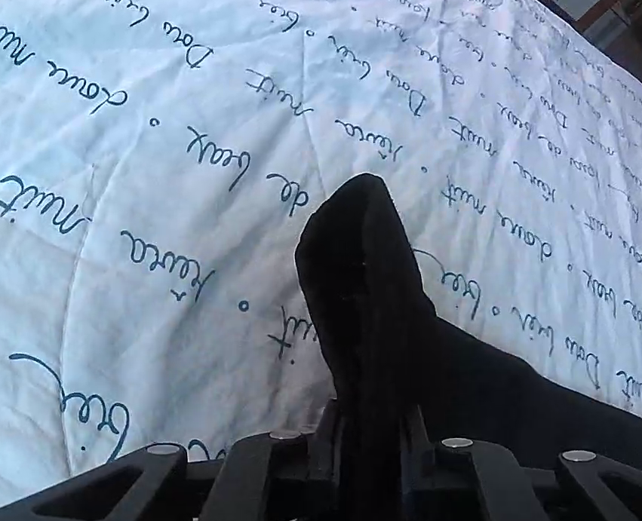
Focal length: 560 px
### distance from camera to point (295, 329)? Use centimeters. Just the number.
23.5

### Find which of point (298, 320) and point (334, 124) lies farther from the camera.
point (334, 124)

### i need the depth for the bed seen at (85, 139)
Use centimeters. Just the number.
22.8

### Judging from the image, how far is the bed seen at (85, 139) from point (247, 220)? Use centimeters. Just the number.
8.2

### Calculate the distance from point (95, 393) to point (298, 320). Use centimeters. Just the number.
9.2

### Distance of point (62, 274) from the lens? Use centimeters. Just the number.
19.6

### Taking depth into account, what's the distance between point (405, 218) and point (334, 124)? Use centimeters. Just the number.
6.8

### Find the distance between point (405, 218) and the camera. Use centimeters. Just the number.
29.8

